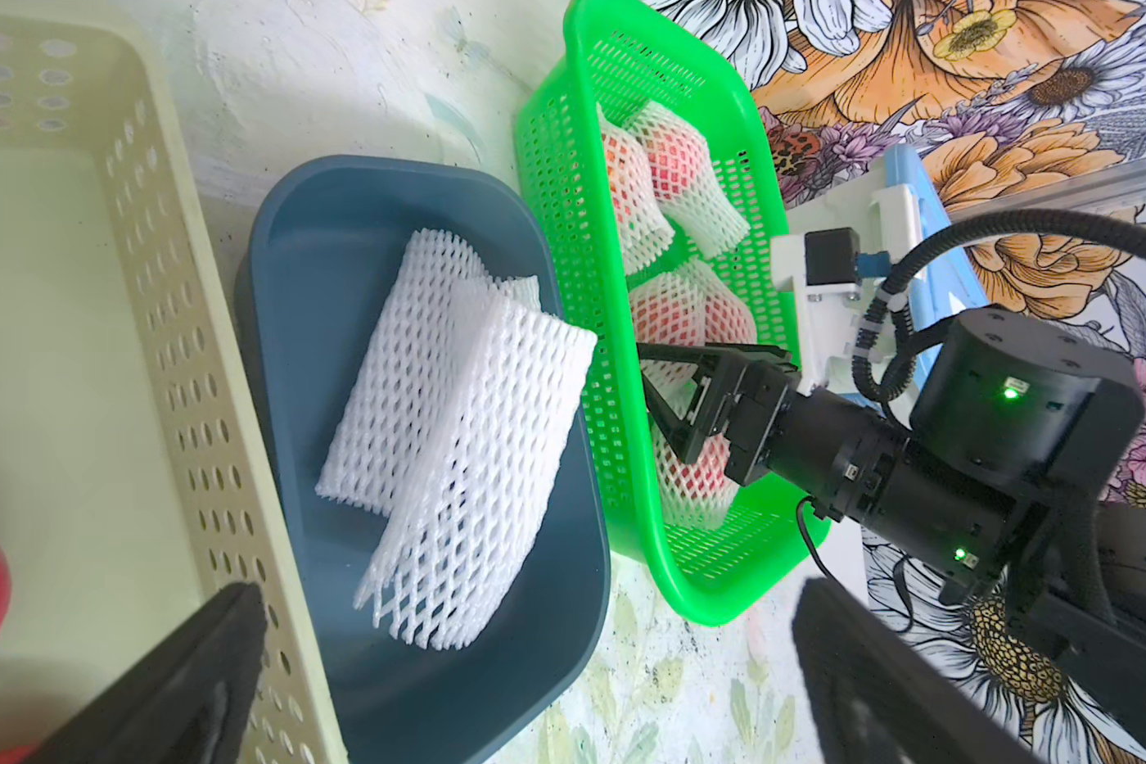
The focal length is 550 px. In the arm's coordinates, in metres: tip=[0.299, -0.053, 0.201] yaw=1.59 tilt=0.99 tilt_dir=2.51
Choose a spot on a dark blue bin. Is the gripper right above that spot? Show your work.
Dark blue bin: at (448, 721)
Going straight down, the gripper lands at: (293, 545)
Gap right in the image: about 0.090 m
Gap up in the image: about -0.081 m
Image right, in the arm's axes = (cos(yaw), sin(yaw)) = (cos(1.59), sin(1.59)) = (-0.019, 1.000)
Image up, in the arm's axes = (-sin(yaw), cos(yaw)) = (-1.000, -0.019)
Move = gap right * image right + gap up * image up = 0.090 * (-0.019, 1.000) + (-0.081) * (-1.000, -0.019) = (0.079, 0.092) m
New position = tip + move = (0.299, -0.053) + (0.079, 0.092) = (0.378, 0.039) m
Distance to move = sqrt(0.079^2 + 0.092^2) = 0.121 m
Lined up (within 0.02 m)? 0.121 >= 0.02, so no
